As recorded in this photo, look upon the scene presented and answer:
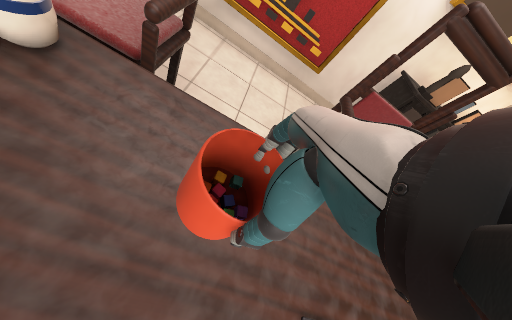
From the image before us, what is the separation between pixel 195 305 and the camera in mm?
330

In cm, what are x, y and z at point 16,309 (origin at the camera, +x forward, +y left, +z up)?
(23.7, 30.9, -19.3)

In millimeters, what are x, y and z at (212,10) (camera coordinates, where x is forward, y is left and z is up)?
(2114, 502, 1725)

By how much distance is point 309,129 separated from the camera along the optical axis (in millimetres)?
100

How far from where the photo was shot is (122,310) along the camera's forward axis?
282 millimetres

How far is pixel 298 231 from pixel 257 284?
0.18m

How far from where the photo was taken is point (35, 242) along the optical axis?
0.886ft

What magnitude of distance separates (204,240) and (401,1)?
8.700ft

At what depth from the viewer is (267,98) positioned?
7.076ft

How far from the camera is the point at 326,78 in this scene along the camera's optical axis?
96.70 inches

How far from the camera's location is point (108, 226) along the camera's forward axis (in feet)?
1.05

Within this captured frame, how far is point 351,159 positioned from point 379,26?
8.744ft

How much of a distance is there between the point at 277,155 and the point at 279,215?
0.10 m

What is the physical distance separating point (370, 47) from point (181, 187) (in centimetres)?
270.0

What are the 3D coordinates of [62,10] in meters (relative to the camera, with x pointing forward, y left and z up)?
(0.727, 0.768, 0.593)

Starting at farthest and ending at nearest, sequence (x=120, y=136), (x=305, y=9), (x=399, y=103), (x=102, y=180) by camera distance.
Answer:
(x=399, y=103), (x=305, y=9), (x=120, y=136), (x=102, y=180)

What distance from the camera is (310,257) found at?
0.50m

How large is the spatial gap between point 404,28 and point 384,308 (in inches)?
100.34

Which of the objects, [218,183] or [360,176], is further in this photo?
[218,183]

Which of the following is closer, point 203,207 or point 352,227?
point 352,227

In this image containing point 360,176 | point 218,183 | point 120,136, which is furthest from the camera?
point 120,136

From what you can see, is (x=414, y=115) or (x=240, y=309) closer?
(x=240, y=309)

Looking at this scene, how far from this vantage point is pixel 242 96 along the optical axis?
1.94 m
